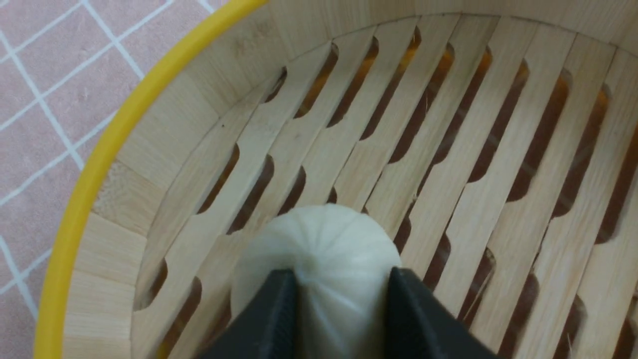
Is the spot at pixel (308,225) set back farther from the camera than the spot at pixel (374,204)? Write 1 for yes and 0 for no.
0
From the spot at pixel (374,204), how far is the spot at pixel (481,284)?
43 mm.
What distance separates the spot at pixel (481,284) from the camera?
144 mm.
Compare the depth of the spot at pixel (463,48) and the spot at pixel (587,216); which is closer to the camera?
The spot at pixel (587,216).
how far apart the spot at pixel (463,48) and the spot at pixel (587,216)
75 mm.
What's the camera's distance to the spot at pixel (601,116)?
157 mm.
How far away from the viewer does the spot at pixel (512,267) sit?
144 mm.
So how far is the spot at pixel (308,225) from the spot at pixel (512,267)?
72 mm.
